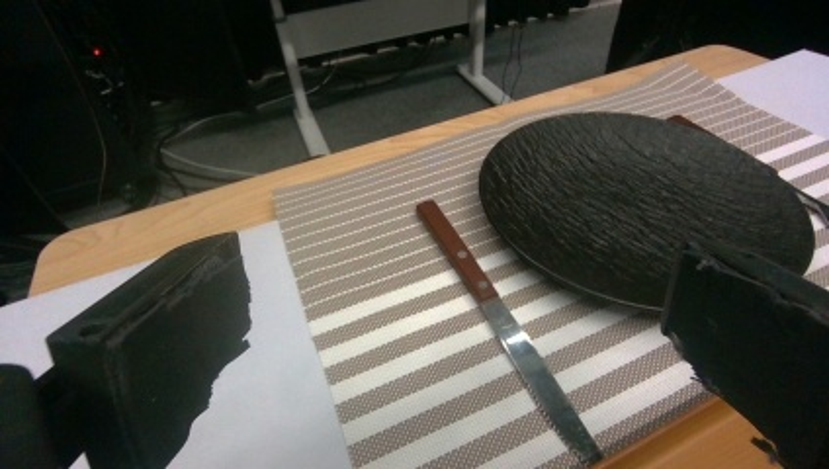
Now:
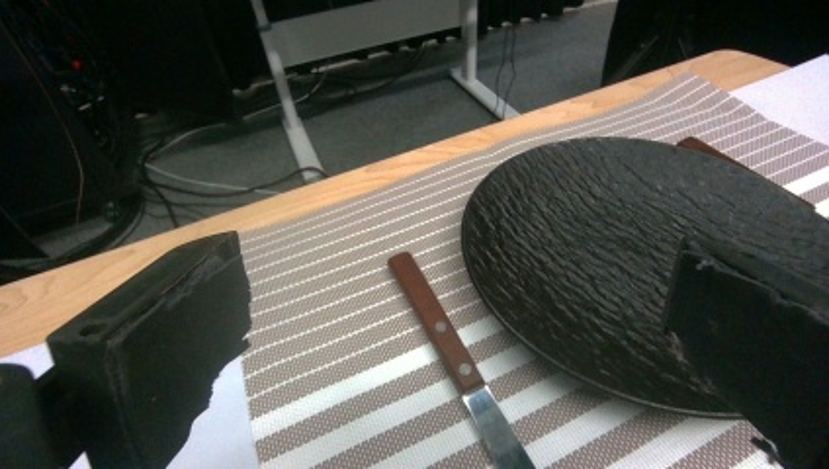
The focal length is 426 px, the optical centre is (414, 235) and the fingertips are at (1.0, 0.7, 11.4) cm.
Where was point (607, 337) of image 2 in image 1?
[597, 263]
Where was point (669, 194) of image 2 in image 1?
[655, 159]
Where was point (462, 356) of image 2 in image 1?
[480, 276]
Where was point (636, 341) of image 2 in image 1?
[621, 266]
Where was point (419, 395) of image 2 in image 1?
[444, 306]
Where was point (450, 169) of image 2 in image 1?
[465, 139]
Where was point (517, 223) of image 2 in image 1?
[525, 179]
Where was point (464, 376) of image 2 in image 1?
[482, 289]
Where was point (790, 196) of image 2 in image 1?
[756, 161]
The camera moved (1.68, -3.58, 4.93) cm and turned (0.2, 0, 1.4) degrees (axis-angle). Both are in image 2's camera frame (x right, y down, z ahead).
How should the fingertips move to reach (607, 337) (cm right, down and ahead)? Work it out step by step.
In image 1: (597, 263)
Lens distortion: small
With the camera's turn undone = (597, 263) rotated by (-0.2, 0, -1.4) degrees = (598, 260)
Shift in y = 260 − 337 = -77 px
Pixels from centre = 260 − 235 = 25 px
Depth = (focal length × move down − pixels from centre × move ahead) / shift = (426 × (-3.58) − 25 × 4.93) / (-77) = (-1525.08 − 123.25) / (-77) = -1648.33 / (-77) = 21.4 cm
Right of the camera = (x − centre x) × depth / focal length = (607 − 414) × 21.4 / 426 = 9.7 cm
Down from the camera = (y − centre y) × depth / focal length = (337 − 235) × 21.4 / 426 = 5.1 cm
Offset = (right, down, depth) − fingertips = (9.7, 5.1, 21.4) − (1.0, 0.7, 11.4) = (8.7, 4.4, 10.0) cm
Between the fingers? no
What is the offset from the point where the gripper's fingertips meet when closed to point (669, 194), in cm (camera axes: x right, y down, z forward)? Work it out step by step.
In image 1: (655, 159)
Lens distortion: small
With the camera's turn undone = (655, 159) rotated by (-0.2, 0, -1.4) degrees = (653, 155)
Shift in y = 155 − 194 = -39 px
Pixels from centre = 155 − 235 = -80 px
Depth = (focal length × move down − pixels from centre × move ahead) / shift = (426 × (-3.58) − (-80) × 4.93) / (-39) = (-1525.08 − (-394.4)) / (-39) = -1130.68 / (-39) = 29.0 cm
Right of the camera = (x − centre x) × depth / focal length = (669 − 414) × 29.0 / 426 = 17.4 cm
Down from the camera = (y − centre y) × depth / focal length = (194 − 235) × 29.0 / 426 = -2.8 cm
Offset = (right, down, depth) − fingertips = (17.4, -2.8, 29.0) − (1.0, 0.7, 11.4) = (16.4, -3.5, 17.6) cm
Between the fingers? no
